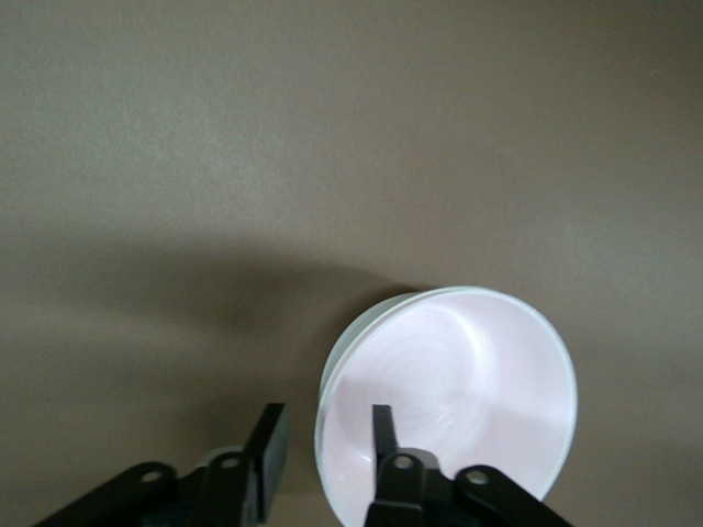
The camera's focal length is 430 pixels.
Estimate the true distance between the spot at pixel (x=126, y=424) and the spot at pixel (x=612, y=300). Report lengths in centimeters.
I'd say 28 cm.
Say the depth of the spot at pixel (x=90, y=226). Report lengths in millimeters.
Around 175 mm.
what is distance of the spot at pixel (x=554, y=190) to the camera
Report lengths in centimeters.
24 cm or so.
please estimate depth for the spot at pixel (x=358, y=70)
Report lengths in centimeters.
Depth: 20 cm.
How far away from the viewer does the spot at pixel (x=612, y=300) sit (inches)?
It's about 10 in away.
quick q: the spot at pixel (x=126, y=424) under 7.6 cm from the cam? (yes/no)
No
